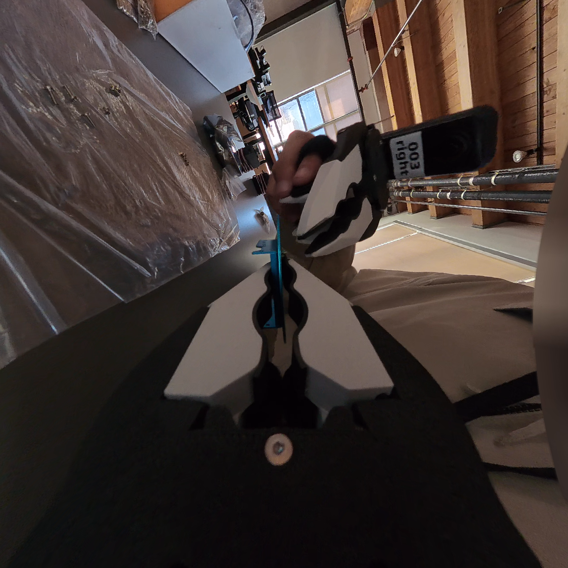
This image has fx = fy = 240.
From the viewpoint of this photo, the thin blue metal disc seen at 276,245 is 0.129 m away.
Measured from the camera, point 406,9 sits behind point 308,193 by 3.293 m.
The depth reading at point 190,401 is 0.063 m.
